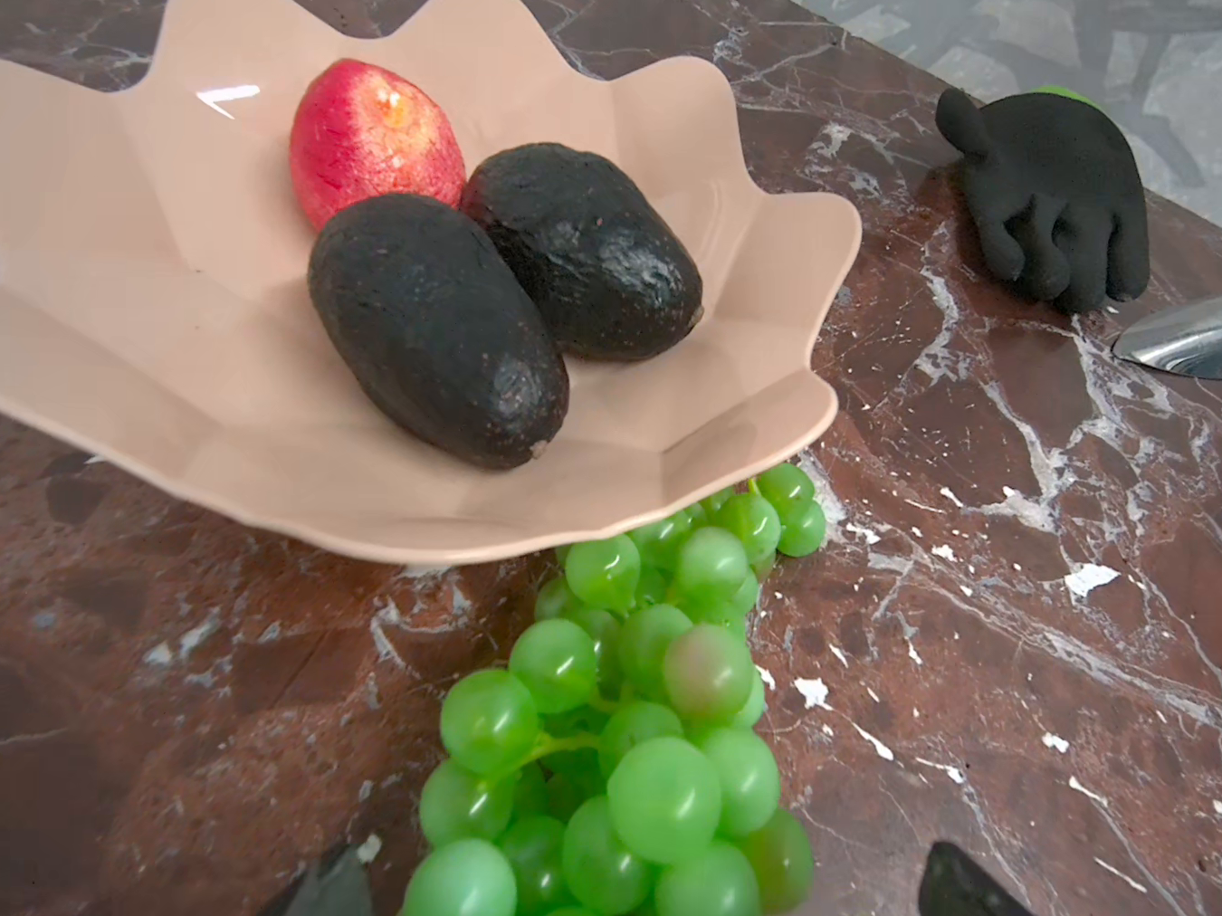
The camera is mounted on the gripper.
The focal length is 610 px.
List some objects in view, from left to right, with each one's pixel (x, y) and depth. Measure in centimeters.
- red fruit: [360, 130], 19.2 cm
- dark avocado: [432, 323], 16.3 cm
- dark avocado: [608, 279], 19.7 cm
- black glove: [1052, 187], 36.5 cm

